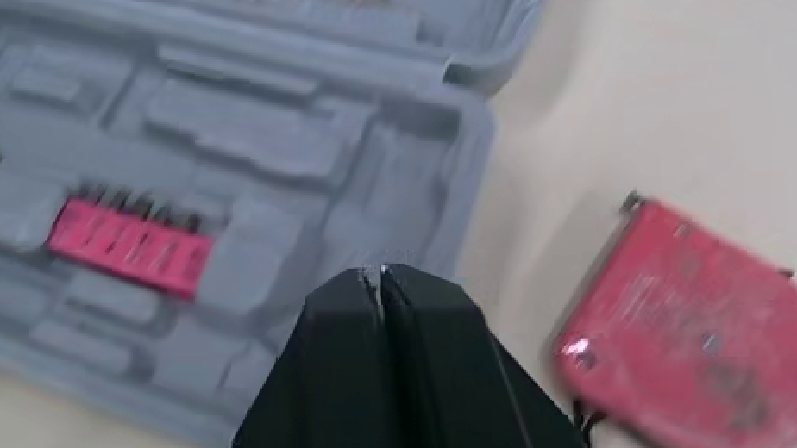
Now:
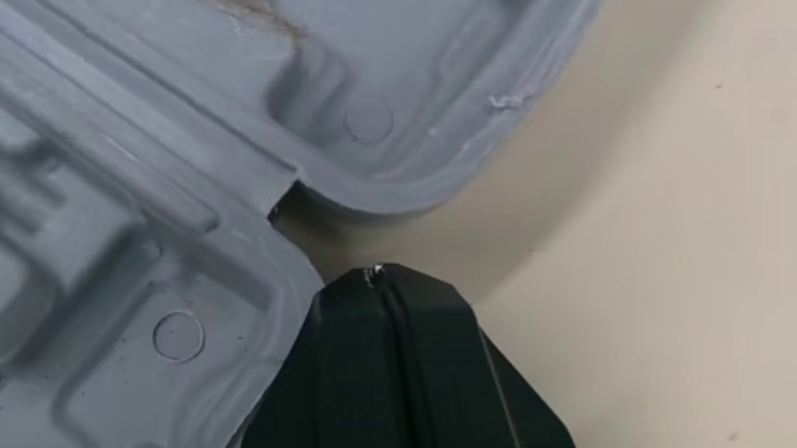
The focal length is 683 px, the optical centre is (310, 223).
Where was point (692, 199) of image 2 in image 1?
[602, 66]
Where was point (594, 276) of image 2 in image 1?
[561, 111]
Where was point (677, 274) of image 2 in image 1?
[603, 102]
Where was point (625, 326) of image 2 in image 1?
[583, 130]
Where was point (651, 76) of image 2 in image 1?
[565, 13]
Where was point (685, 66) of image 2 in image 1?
[582, 4]
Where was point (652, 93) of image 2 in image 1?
[568, 21]
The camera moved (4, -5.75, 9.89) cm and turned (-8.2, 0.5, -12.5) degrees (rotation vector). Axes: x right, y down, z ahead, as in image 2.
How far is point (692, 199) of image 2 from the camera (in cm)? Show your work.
Match in image 1: (602, 66)
Lens distortion: small
With the camera's turn undone = (602, 66) rotated by (8.2, -0.5, 12.5) degrees = (645, 31)
Disparity in y = 31 - 199 = -168 px
Pixels from centre = 31 - 223 = -192 px
Depth = (focal length * move down - pixels from centre * move ahead) / disparity = (683 * (-5.75) - (-192) * 9.89) / (-168) = (-3927.25 - (-1898.88)) / (-168) = -2028.37 / (-168) = 12.1 cm
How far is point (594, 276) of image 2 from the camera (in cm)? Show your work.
Match in image 1: (561, 111)
Lens distortion: small
With the camera's turn undone = (561, 111) rotated by (8.2, -0.5, 12.5) degrees = (591, 68)
Disparity in y = 68 - 276 = -208 px
Pixels from centre = 68 - 223 = -155 px
Depth = (focal length * move down - pixels from centre * move ahead) / disparity = (683 * (-5.75) - (-155) * 9.89) / (-208) = (-3927.25 - (-1532.95)) / (-208) = -2394.3 / (-208) = 11.5 cm
